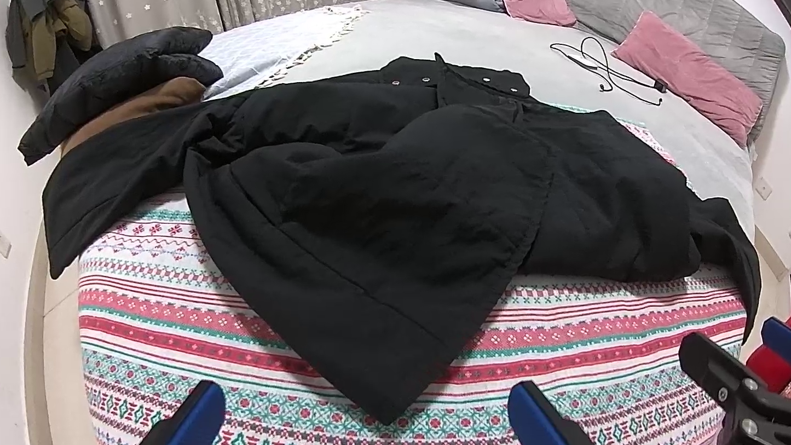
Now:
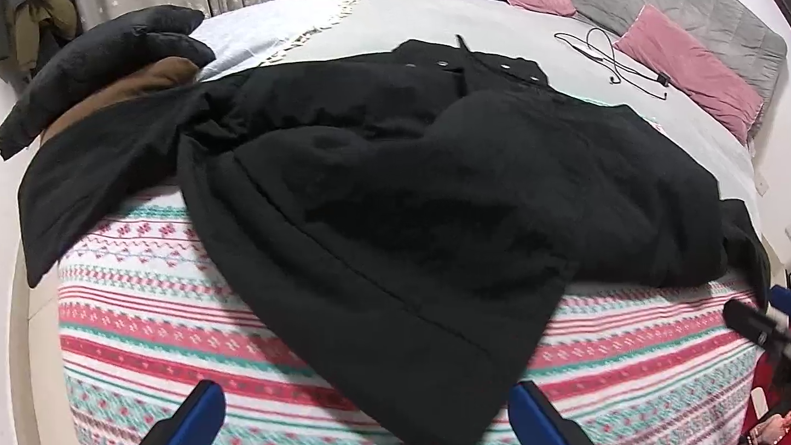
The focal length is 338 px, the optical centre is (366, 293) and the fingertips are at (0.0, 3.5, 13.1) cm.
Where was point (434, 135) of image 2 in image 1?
[393, 147]
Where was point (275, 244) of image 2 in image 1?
[257, 241]
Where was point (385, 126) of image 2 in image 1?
[362, 140]
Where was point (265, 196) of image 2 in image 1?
[252, 202]
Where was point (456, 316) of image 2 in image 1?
[402, 299]
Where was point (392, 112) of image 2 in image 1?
[371, 127]
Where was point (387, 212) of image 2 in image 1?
[349, 213]
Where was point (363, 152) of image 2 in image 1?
[330, 165]
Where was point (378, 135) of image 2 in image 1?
[355, 148]
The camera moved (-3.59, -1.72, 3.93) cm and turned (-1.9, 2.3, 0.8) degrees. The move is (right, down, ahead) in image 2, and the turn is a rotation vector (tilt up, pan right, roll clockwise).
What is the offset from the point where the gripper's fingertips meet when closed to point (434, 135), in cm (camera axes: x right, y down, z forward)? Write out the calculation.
Match in image 1: (393, 147)
Lens distortion: too large to triangulate
Estimated depth ≈ 21.5 cm
Right of the camera ≈ 4.8 cm
Down from the camera ≈ -11.1 cm
From the fingertips = (right, down, depth) − fingertips = (4.8, -11.1, 21.5) − (0.0, 3.5, 13.1) = (4.8, -14.6, 8.4) cm
Between the fingers? no
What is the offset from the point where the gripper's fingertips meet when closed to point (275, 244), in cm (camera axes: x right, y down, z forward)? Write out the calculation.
Match in image 1: (257, 241)
Lens distortion: too large to triangulate
Estimated depth ≈ 19.3 cm
Right of the camera ≈ -5.4 cm
Down from the camera ≈ -2.8 cm
From the fingertips = (right, down, depth) − fingertips = (-5.4, -2.8, 19.3) − (0.0, 3.5, 13.1) = (-5.4, -6.3, 6.2) cm
Between the fingers? no
